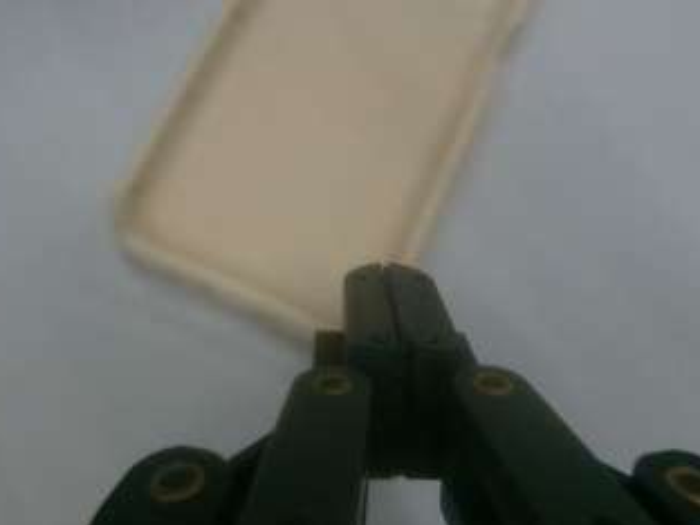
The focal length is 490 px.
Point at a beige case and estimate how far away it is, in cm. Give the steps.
Pixel: (283, 189)
Opposite edges: (194, 70), (448, 183)
Span in pixels = sqrt((448 - 194)^2 + (183 - 70)^2) = 278 px
Physical span ≈ 8.6 cm
Depth = focal length * physical span / span in pixels = 490 * 8.6 / 278 = 15.2 cm
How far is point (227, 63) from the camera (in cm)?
15.3
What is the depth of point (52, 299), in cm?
13.5
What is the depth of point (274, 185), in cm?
14.3
